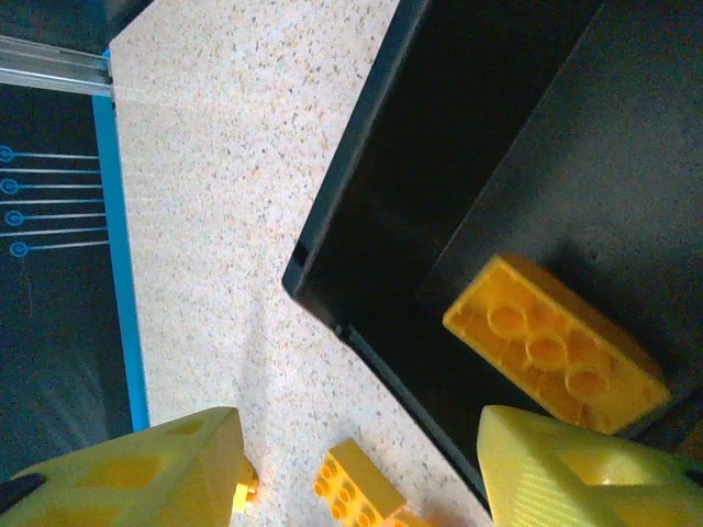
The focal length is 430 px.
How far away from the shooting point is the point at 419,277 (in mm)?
193

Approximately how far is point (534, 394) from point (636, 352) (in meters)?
0.033

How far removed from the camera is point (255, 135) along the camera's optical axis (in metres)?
0.287

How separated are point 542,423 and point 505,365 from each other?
0.222 feet

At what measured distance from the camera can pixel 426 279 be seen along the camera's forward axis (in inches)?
7.80

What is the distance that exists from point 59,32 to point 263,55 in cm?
33.2

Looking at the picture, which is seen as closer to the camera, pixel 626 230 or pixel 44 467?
pixel 44 467

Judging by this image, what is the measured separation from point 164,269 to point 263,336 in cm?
17.4

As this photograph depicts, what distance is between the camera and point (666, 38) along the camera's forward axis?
128 mm

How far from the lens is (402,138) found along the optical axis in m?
0.127

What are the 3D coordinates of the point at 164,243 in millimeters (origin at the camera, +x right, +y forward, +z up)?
(-184, 418, 24)

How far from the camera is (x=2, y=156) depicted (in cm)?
48.9

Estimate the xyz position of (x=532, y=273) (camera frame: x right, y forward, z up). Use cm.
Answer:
(5.9, 14.1, -0.2)

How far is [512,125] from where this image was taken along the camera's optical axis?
0.507 ft

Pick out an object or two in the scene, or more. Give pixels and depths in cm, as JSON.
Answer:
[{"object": "yellow brick", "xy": [555, 343], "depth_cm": 13.8}, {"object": "black bin", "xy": [439, 143], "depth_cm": 13.7}]

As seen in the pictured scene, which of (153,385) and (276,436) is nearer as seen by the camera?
(276,436)

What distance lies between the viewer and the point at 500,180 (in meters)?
0.169

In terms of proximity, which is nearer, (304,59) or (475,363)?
(475,363)
